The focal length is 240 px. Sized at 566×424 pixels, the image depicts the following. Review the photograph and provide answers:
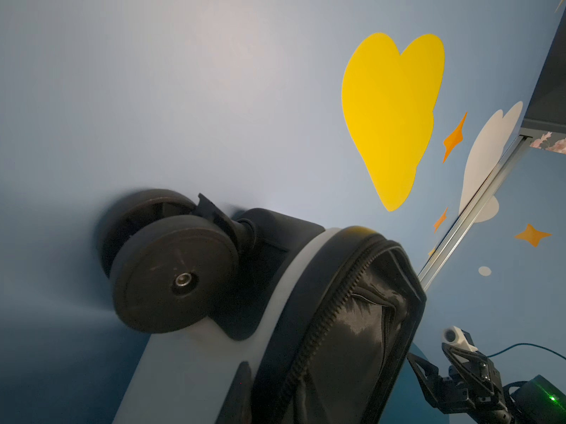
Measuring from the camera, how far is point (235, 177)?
15.0 cm

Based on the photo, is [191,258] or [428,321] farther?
[428,321]

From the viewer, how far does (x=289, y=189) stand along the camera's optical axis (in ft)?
0.616

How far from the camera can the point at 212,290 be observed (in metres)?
0.109

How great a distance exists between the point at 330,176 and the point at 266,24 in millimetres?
122

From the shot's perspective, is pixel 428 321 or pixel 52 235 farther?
pixel 428 321

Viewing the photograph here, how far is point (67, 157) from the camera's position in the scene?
3.64 inches

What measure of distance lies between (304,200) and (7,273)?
0.584 feet

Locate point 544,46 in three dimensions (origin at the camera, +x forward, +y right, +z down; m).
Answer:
(0.488, 0.495, -0.293)

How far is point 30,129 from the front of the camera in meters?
0.083

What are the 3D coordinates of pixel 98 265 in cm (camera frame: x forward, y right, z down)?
(11.6, -9.4, 2.5)

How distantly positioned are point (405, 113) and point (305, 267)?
0.755 ft

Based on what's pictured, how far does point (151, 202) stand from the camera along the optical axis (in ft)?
0.364

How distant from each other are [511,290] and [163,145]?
0.873 m

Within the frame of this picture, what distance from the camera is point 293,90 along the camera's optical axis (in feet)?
0.503

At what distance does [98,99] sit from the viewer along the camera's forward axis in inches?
3.61

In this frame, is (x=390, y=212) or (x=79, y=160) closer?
(x=79, y=160)
